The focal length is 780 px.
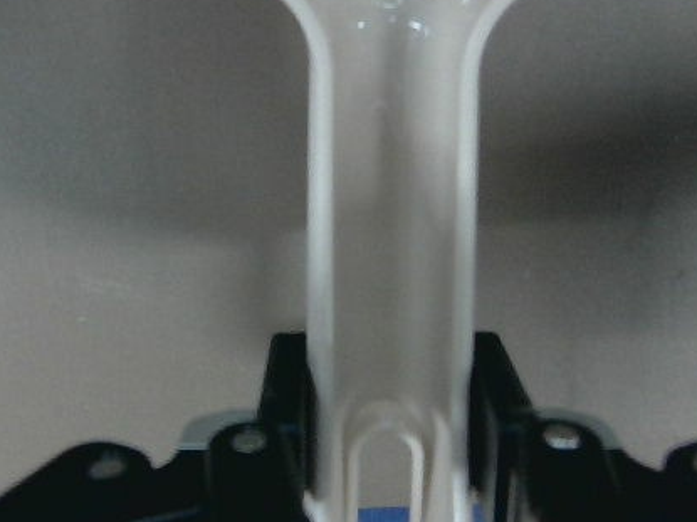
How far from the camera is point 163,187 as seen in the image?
0.21 m

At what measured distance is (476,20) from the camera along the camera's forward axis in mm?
154

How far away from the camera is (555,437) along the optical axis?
0.11 m

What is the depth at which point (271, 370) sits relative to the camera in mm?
139

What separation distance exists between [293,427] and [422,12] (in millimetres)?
86

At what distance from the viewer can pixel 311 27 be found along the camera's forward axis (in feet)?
0.49

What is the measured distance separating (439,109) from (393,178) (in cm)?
1.7

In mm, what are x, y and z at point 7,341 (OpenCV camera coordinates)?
(-99, 23, 225)

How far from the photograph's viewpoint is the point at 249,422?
0.12 m

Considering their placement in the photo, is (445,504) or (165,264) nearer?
(445,504)

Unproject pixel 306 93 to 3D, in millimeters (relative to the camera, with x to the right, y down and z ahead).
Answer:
(-11, -46, 209)

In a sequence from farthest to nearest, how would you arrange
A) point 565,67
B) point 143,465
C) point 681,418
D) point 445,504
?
point 681,418
point 565,67
point 445,504
point 143,465

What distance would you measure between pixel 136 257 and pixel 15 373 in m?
0.05

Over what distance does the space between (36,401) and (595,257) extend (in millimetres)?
168

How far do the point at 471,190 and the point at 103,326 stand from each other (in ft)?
0.40

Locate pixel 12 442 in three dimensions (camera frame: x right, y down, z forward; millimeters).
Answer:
(-100, 54, 232)

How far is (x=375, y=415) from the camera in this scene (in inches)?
6.41

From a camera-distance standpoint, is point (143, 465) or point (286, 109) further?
point (286, 109)

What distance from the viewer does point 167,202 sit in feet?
0.71

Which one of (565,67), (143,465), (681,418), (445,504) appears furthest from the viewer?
(681,418)

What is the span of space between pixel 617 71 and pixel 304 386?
0.13m

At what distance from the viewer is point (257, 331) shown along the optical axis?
0.23 m

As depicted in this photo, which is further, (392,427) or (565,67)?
(565,67)
